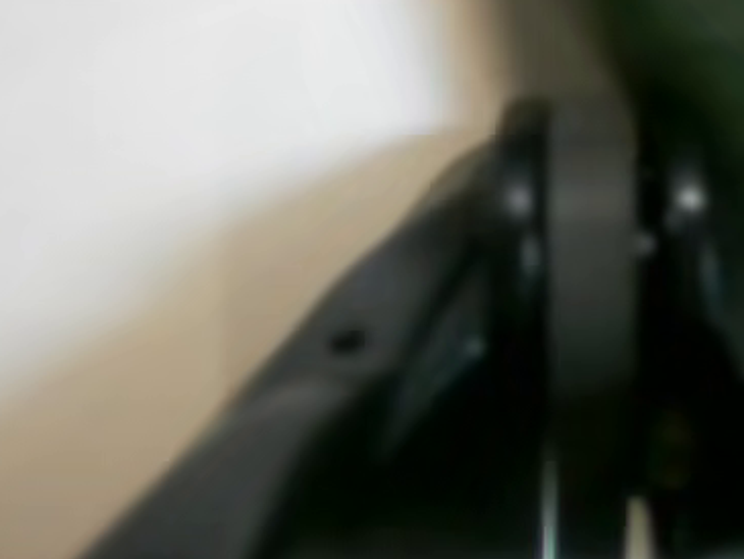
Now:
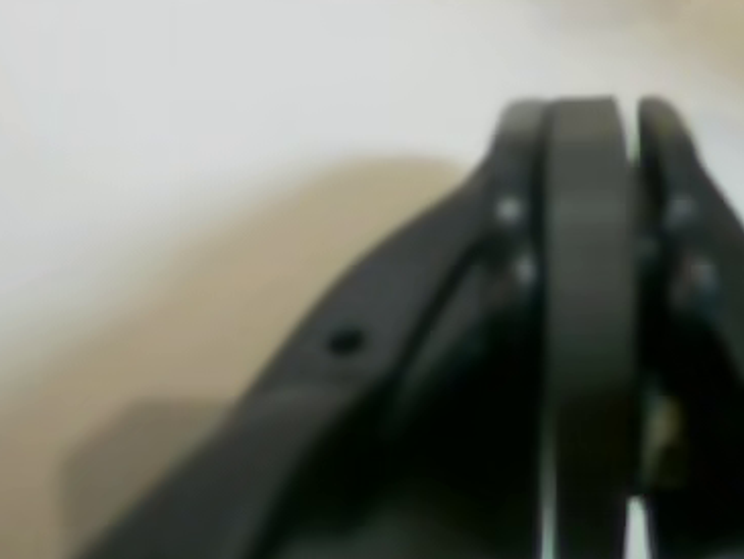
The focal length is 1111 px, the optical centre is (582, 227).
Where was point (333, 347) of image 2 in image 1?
on the gripper
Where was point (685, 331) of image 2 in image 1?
on the gripper
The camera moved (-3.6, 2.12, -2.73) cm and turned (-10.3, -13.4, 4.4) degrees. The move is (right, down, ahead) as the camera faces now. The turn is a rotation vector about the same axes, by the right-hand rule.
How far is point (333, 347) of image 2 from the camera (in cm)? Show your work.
Same point in image 1: it moves with the camera, so can't triangulate
Estimated depth ≈ 8.7 cm
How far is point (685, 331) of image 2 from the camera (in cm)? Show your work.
Same point in image 1: it moves with the camera, so can't triangulate
Estimated depth ≈ 9.4 cm
